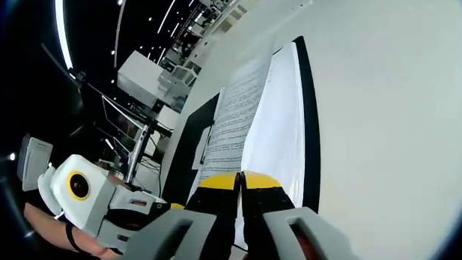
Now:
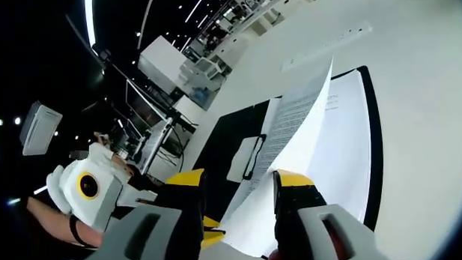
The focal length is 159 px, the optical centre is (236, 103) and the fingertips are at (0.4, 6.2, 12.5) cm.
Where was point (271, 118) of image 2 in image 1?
[219, 103]
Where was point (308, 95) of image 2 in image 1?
[249, 74]
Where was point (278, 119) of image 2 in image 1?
[223, 101]
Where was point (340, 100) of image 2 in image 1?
[274, 73]
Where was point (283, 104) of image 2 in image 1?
[227, 87]
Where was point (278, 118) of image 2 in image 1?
[223, 100]
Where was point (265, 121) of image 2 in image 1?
[216, 107]
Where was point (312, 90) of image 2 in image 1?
[254, 70]
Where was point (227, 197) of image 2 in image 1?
[188, 184]
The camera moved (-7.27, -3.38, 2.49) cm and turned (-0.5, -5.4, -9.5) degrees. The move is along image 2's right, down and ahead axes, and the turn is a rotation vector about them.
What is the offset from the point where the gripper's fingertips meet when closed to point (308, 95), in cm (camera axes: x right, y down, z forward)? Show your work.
Same point in image 1: (249, 74)
Lens distortion: too large to triangulate
Depth: about 28.7 cm
Right of the camera: about 13.9 cm
Down from the camera: about -1.6 cm
Offset = (right, down, depth) - fingertips = (13.9, -1.6, 28.7) - (0.4, 6.2, 12.5) = (13.5, -7.8, 16.2) cm
Is that point where the fingertips would close? no
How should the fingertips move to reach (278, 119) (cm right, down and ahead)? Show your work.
Same point in image 1: (223, 101)
Lens distortion: small
Without the rotation = (223, 101) rotated by (0.5, 5.4, 9.5) degrees = (239, 99)
Shift in x = 239 - 278 = -39 px
Pixels from centre = 239 - 236 = 3 px
Depth = (focal length * move right - pixels from centre * move ahead) / shift = (159 * (-7.27) - 3 * 2.49) / (-39) = (-1155.93 - 7.47) / (-39) = -1163.4 / (-39) = 29.8 cm
Right of the camera = (x - centre x) * depth / focal length = (278 - 236) * 29.8 / 159 = 7.9 cm
Down from the camera = (y - centre y) * depth / focal length = (119 - 103) * 29.8 / 159 = 3.0 cm
Offset = (right, down, depth) - fingertips = (7.9, 3.0, 29.8) - (0.4, 6.2, 12.5) = (7.5, -3.2, 17.3) cm
Is that point where the fingertips would close? no
